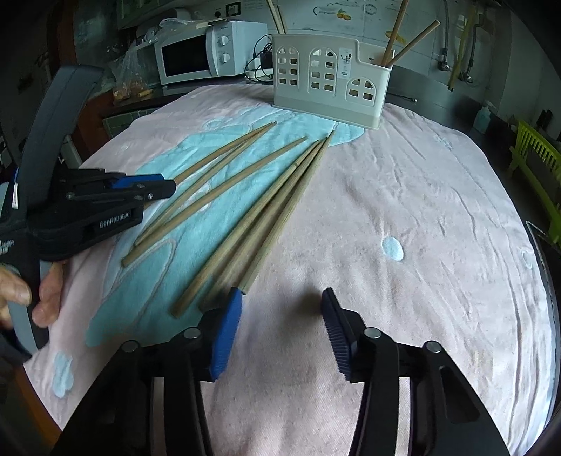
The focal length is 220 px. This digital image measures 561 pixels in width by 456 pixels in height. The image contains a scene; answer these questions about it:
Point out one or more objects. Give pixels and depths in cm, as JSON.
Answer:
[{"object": "towel", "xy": [421, 228], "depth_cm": 16.0}, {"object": "chopstick", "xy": [220, 151], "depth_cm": 23.1}]

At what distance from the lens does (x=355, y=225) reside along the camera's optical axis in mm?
164

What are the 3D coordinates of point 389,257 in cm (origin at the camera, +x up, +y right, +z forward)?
(-1.4, 8.1, 14.4)

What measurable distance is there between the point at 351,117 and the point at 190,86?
2.272ft

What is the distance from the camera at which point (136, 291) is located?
0.422 feet

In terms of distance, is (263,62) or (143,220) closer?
(143,220)

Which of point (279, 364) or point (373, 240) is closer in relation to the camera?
point (279, 364)

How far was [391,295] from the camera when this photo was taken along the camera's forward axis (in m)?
0.126

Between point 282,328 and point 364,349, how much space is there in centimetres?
5.7

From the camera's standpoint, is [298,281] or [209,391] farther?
[298,281]

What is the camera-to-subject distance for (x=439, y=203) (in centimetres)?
18.2

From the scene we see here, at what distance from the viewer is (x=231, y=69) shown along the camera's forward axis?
0.610 metres

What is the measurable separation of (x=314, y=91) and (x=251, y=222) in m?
0.262

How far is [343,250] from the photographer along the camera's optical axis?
0.149 m

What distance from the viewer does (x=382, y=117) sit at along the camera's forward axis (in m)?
0.334

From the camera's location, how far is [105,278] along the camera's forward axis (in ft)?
0.435

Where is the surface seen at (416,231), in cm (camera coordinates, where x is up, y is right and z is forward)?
(0.6, 11.7, 15.8)

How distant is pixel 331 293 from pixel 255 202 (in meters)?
0.103
